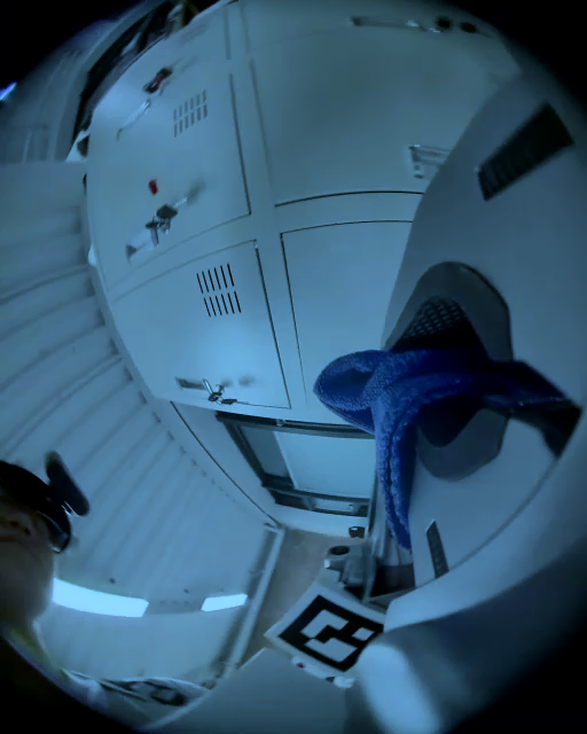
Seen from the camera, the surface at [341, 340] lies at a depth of 21 centimetres.
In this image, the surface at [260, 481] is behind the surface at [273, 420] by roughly 99 centimetres.
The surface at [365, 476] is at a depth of 176 centimetres.
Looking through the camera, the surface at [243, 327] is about 24 centimetres away.
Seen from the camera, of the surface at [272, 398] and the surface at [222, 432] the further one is the surface at [222, 432].
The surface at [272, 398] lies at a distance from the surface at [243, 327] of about 13 centimetres.
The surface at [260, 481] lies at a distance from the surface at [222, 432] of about 135 centimetres.
